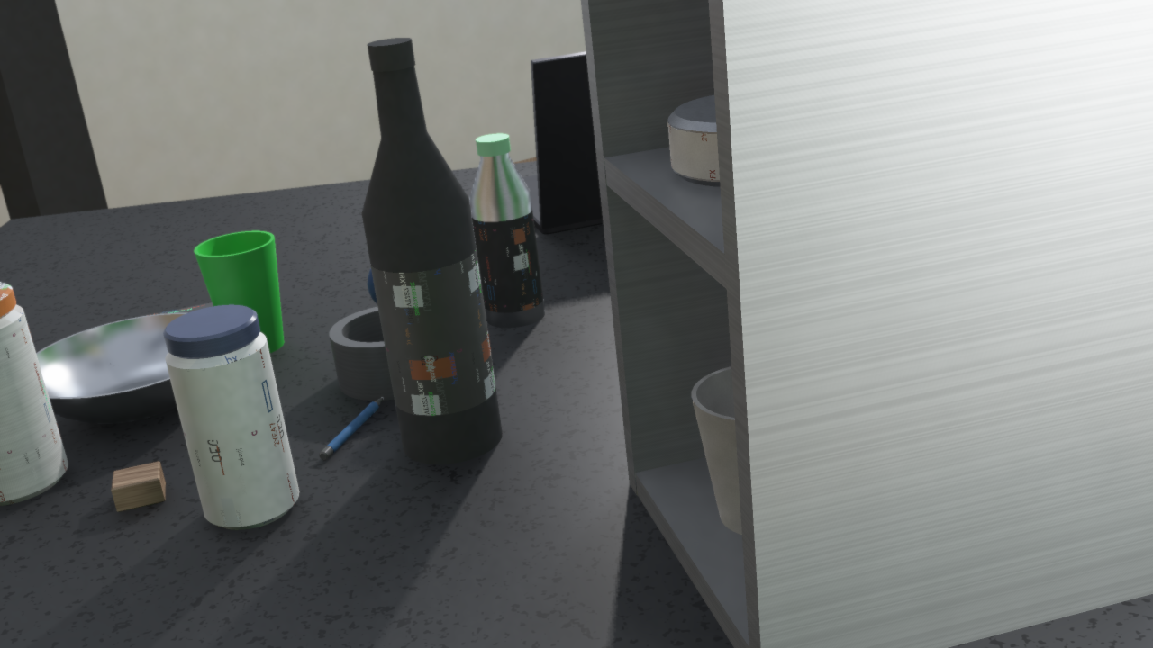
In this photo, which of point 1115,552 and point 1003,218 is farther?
point 1115,552

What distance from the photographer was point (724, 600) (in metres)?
0.680

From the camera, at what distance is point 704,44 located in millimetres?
735

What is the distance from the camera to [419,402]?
88.5cm

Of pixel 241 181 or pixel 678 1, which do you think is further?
pixel 241 181

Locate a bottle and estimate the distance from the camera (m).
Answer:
(426,277), 0.847 m

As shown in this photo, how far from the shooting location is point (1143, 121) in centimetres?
56.9

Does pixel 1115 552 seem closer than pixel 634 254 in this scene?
Yes

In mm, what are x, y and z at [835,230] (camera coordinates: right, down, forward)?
(116, -42, 549)

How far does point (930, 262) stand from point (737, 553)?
236 mm

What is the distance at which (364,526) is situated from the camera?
32.66 inches

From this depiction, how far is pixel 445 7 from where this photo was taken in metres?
3.967

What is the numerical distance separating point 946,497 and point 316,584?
38.8cm

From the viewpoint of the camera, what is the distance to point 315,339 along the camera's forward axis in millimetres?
1161

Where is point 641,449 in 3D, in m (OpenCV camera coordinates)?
(0.044, 0.084, 0.820)

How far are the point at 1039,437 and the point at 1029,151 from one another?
0.150 meters

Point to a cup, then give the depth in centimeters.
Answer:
[245,277], 110.0 centimeters

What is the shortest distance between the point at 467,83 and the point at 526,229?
3.066 metres

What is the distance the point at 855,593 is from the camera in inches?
24.49
